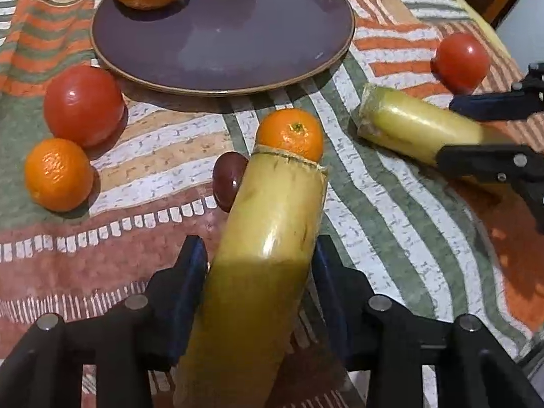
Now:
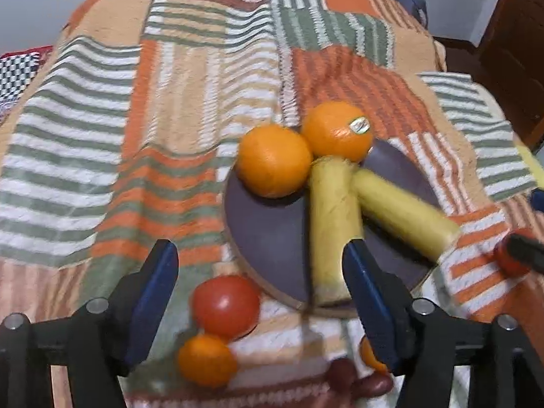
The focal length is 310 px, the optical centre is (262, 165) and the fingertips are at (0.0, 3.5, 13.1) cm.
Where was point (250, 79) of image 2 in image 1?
out of view
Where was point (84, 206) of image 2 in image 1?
out of view
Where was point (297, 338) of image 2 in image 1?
[171, 138]
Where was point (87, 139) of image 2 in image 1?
out of view
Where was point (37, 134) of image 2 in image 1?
out of view
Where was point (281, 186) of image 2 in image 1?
out of view
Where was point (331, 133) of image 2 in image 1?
out of view
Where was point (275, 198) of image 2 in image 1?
[151, 8]
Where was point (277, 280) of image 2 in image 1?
[147, 76]
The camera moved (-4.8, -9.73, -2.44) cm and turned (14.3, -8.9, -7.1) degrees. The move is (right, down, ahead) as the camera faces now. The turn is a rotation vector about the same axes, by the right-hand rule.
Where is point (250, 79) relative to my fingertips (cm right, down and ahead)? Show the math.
Match in image 1: out of view, so can't triangulate
Depth ≈ 34.0 cm
Right of the camera ≈ -1.4 cm
Down from the camera ≈ -9.7 cm
Offset = (right, down, depth) - fingertips = (-1.4, -9.7, 34.0) - (0.0, 3.5, 13.1) = (-1.4, -13.2, 20.9) cm
Would the fingertips close on that exact spot? no
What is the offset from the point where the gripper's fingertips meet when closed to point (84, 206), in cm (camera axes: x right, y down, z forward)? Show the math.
Match in image 1: out of view, so can't triangulate
Depth ≈ 25.0 cm
Right of the camera ≈ -16.4 cm
Down from the camera ≈ 3.8 cm
Offset = (right, down, depth) - fingertips = (-16.4, 3.8, 25.0) - (0.0, 3.5, 13.1) = (-16.4, 0.3, 11.9) cm
Would the fingertips close on that exact spot? no
